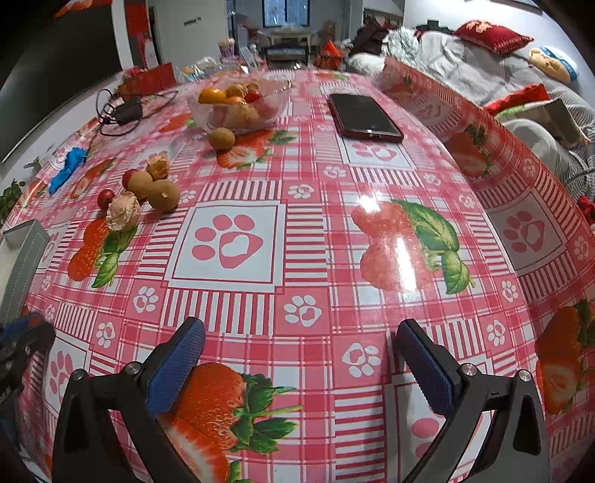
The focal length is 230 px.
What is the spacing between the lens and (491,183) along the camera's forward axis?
17.0 cm

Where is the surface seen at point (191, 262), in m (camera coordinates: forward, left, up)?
(0.134, 0.069, -0.005)

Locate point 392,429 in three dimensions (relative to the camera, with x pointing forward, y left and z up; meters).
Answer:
(0.081, -0.045, -0.086)

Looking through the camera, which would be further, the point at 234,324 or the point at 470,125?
the point at 470,125

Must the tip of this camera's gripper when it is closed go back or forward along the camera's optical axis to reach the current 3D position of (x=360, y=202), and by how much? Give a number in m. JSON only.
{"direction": "forward", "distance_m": 0.037}

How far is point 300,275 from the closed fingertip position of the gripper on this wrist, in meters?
0.02

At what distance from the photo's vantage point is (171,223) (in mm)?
154

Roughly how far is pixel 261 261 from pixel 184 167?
0.14m

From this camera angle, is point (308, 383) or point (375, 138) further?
point (375, 138)

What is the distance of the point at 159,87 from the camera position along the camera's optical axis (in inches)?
66.71

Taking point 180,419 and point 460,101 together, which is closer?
point 180,419

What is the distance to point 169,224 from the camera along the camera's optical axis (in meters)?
0.15

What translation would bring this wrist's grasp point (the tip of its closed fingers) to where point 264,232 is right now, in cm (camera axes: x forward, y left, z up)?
(1.9, 2.4, 5.1)

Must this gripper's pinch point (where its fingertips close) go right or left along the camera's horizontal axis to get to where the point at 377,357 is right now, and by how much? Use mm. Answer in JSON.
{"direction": "right", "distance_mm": 38}

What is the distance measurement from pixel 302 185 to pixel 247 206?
0.153 ft

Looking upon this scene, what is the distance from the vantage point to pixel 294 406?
9.0 cm

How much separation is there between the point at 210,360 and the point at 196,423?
3.6 centimetres

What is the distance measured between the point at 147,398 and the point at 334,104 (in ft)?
1.15

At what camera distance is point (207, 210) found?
0.16 meters

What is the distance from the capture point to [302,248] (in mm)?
142

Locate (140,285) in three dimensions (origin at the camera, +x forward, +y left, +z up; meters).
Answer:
(0.123, 0.105, -0.021)

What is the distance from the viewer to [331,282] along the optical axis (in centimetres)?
12.8

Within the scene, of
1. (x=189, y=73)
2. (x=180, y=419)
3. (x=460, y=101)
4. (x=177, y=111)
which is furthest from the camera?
(x=189, y=73)

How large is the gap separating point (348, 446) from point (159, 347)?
3.76 inches

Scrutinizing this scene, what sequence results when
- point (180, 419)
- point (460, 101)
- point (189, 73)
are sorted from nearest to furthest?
point (180, 419) < point (460, 101) < point (189, 73)

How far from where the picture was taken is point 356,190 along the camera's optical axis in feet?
0.57
